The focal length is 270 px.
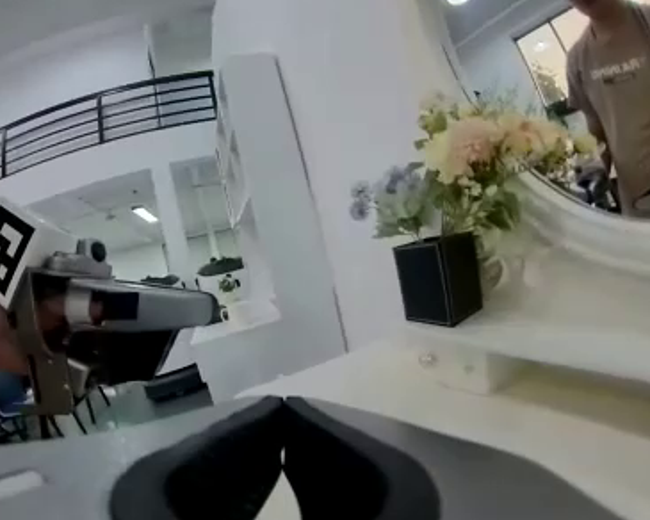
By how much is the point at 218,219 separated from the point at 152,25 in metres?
3.477

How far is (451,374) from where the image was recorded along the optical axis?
362 millimetres

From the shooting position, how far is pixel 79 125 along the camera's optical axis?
8.047 feet

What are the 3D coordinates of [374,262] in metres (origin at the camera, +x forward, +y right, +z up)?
(0.795, 0.147, -0.008)

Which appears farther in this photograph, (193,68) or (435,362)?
(193,68)

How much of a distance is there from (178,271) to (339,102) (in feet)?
9.148

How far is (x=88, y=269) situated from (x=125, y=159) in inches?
139.89

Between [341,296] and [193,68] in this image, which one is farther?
[193,68]

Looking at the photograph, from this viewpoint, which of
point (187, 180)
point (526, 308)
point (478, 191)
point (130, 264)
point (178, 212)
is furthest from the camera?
point (130, 264)

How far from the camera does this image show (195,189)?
400.7 cm

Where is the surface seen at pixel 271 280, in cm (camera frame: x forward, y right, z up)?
(104.9, -21.1, -8.2)

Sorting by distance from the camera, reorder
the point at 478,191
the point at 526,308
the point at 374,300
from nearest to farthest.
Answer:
the point at 478,191 < the point at 526,308 < the point at 374,300

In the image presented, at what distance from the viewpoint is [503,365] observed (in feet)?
1.042

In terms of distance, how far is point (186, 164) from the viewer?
9.869 ft

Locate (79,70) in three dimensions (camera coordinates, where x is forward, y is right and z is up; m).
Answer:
(2.487, -3.515, 2.897)

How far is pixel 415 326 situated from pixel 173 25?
206.55 inches

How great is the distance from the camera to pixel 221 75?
100.9cm

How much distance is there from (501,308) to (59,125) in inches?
184.58

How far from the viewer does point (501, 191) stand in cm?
28.6

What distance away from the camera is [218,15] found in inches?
82.20

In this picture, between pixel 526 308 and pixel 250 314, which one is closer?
pixel 526 308

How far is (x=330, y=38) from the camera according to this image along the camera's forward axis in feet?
2.121

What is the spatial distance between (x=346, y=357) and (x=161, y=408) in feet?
7.227
